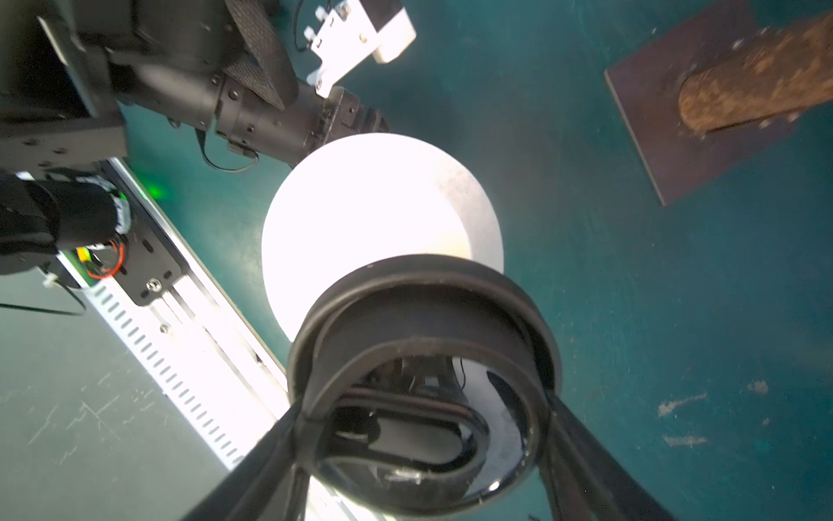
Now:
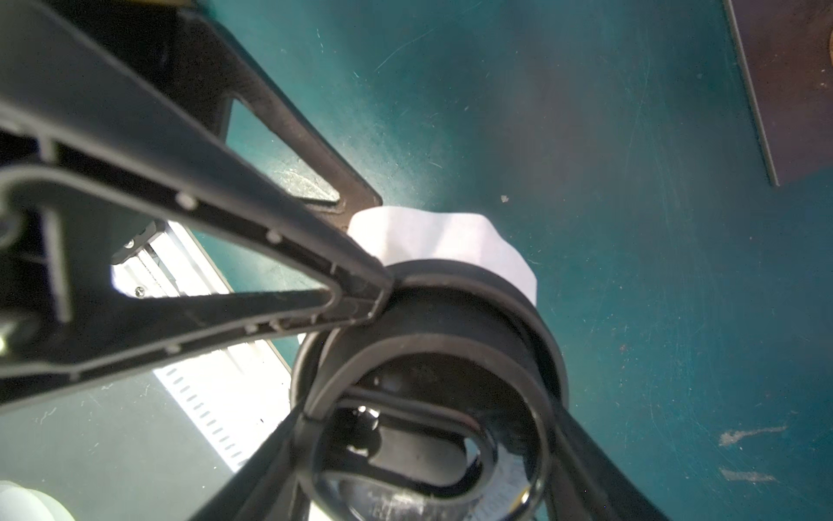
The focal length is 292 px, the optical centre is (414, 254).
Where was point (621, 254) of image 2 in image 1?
[560, 264]
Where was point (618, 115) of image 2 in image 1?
[543, 160]
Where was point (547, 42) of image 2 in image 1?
[485, 112]
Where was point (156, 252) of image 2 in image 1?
[179, 293]
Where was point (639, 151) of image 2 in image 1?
[562, 186]
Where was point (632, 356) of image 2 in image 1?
[580, 346]
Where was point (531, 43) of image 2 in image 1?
[474, 112]
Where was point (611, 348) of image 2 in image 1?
[562, 341]
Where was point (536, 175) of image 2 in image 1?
hidden
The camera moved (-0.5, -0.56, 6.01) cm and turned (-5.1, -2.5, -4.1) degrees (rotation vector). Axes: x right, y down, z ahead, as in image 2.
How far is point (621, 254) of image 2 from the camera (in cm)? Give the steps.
Match in image 1: (560, 264)
Lens distortion: small
Corrected for the turn = (560, 264) rotated by (5.1, 2.5, 4.1) degrees = (576, 249)
Shift in x = 576 - 621 = -45 px
Pixels from centre = 576 - 414 = 162 px
Depth = (focal length · move right - pixels from centre · move ahead) / shift = (292 · (-0.5) - 162 · 6.01) / (-45) = (-146 - 973.62) / (-45) = -1119.62 / (-45) = 24.9 cm
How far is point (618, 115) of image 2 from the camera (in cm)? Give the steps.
Match in image 1: (543, 160)
Lens distortion: small, but non-square pixels can throw off triangulation
Depth by eye ≈ 22.4 cm
